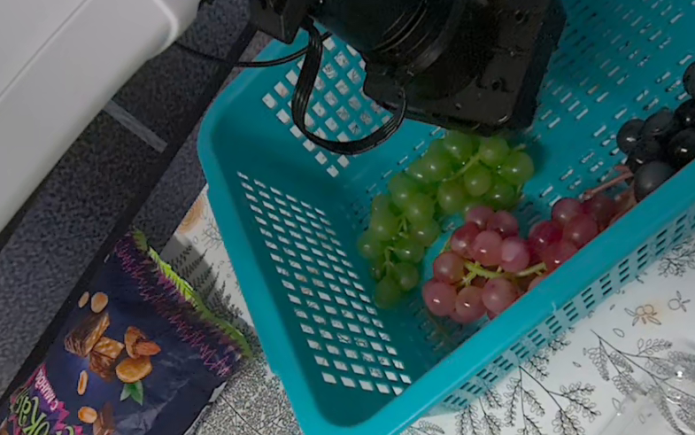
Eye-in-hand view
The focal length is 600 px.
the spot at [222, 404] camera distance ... 440 millimetres
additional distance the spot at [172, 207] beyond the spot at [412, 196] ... 199 millimetres
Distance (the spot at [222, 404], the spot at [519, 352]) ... 238 millimetres
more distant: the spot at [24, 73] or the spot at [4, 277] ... the spot at [4, 277]
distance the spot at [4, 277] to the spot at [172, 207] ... 155 millimetres
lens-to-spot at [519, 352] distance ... 306 millimetres
